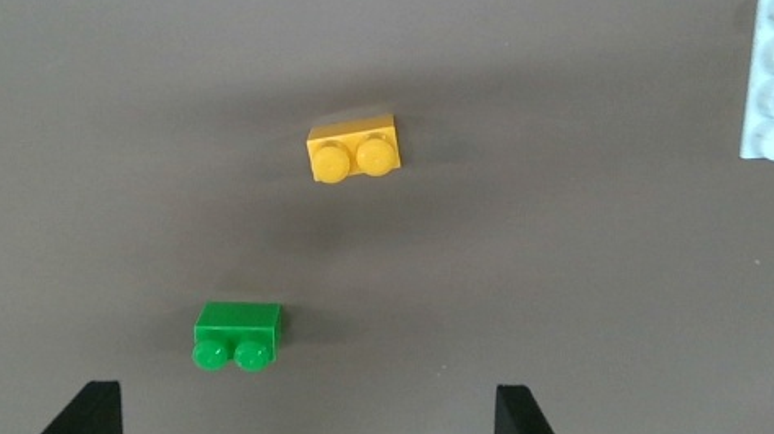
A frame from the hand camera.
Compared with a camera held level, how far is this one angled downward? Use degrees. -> Roughly 67°.
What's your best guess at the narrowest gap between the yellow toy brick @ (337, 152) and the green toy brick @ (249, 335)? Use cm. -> Roughly 13.1 cm.
